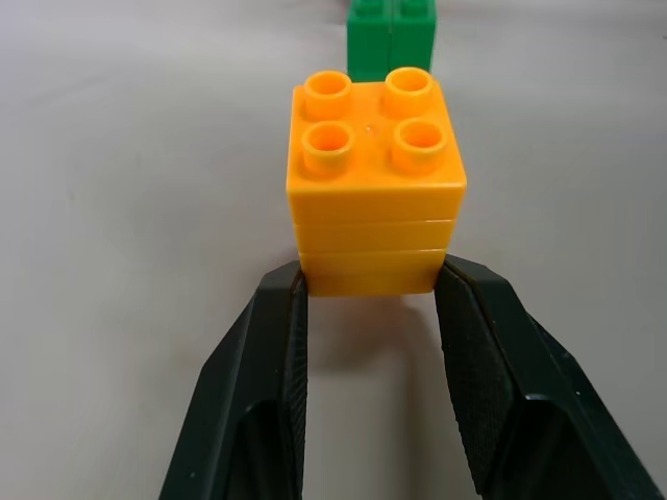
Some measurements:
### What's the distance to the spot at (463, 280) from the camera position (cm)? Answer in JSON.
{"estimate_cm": 9}

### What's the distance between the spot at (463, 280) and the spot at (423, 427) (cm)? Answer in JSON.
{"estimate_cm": 3}

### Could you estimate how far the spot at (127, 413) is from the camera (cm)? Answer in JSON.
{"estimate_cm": 9}

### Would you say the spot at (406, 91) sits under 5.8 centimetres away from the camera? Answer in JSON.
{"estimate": false}

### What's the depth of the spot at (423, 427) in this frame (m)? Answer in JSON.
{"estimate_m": 0.09}

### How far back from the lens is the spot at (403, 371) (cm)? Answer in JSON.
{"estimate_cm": 9}

